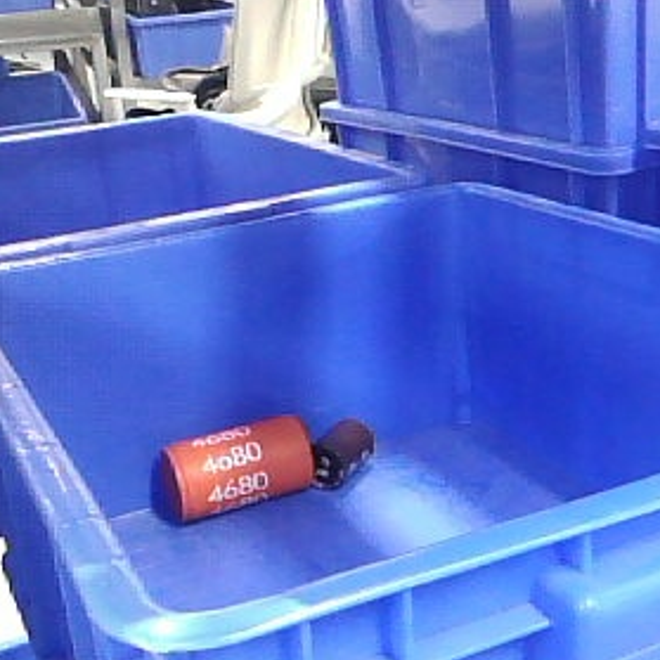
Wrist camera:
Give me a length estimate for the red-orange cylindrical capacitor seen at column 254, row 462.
8.6 cm
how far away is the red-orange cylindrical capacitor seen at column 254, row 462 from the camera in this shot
65.7 cm
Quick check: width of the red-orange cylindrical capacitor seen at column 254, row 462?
4.5 cm
